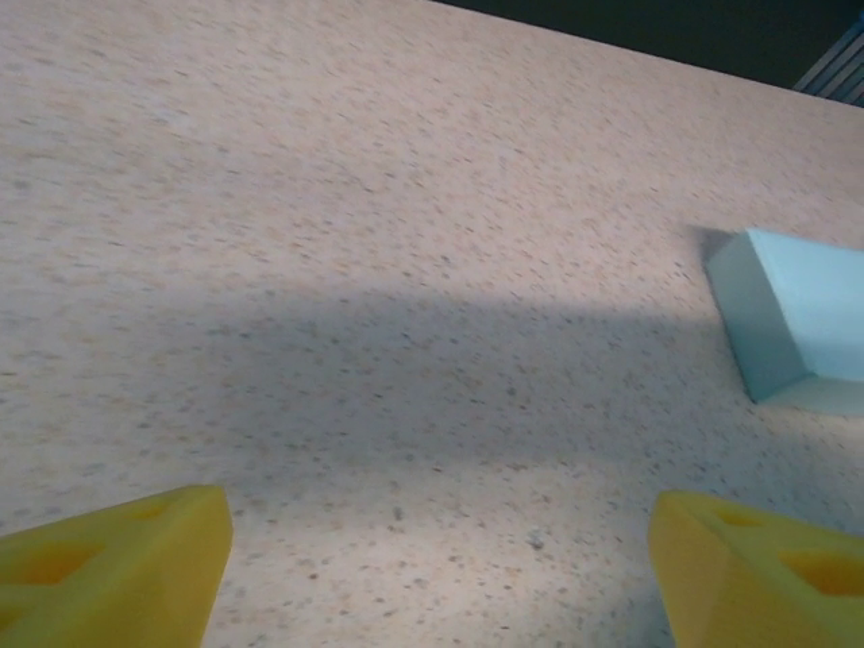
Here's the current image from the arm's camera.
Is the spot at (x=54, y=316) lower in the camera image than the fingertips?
No.
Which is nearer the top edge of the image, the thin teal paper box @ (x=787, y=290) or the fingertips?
The thin teal paper box @ (x=787, y=290) is nearer the top of the image than the fingertips.
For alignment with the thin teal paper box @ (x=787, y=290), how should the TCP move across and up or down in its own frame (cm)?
Move 20.6 centimeters right and 5.1 centimeters down.
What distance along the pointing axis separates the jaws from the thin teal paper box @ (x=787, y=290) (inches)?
Looks like 8.7 inches.
